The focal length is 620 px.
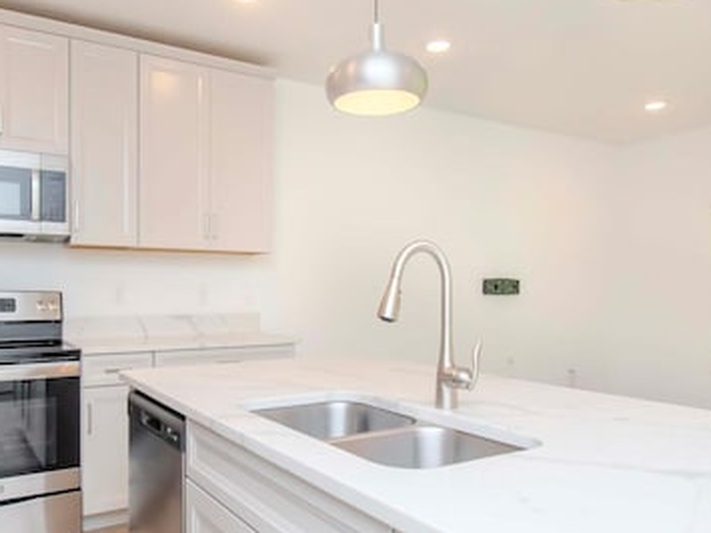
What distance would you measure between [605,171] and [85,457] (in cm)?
506

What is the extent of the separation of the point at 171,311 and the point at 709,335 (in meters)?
4.37

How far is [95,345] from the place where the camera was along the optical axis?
2.93m

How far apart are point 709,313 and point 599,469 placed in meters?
4.99

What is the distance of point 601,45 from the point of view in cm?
356

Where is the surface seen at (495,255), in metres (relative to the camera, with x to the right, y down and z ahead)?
(1.11, -0.08, 5.15)

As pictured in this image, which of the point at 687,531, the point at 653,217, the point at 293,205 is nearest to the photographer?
the point at 687,531

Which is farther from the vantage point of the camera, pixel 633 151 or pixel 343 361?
pixel 633 151

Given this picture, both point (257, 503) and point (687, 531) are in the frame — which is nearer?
point (687, 531)

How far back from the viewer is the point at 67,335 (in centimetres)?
319

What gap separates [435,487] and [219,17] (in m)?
2.77

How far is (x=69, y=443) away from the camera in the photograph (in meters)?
2.73

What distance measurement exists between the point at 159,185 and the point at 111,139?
0.33 m

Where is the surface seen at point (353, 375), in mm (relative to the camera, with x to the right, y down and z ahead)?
(-13, 364, 2044)

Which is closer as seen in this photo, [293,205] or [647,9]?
[647,9]

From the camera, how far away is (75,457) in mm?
2742

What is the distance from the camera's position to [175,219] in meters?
3.29

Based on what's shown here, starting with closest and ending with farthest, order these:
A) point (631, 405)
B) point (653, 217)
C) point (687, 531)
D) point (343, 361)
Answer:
point (687, 531) → point (631, 405) → point (343, 361) → point (653, 217)

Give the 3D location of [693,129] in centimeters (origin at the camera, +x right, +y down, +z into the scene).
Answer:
(279, -113, 547)

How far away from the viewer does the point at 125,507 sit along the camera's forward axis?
288 centimetres

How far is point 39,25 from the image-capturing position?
2885 mm

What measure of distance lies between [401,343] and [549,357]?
5.44ft

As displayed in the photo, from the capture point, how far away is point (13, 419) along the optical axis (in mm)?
2605
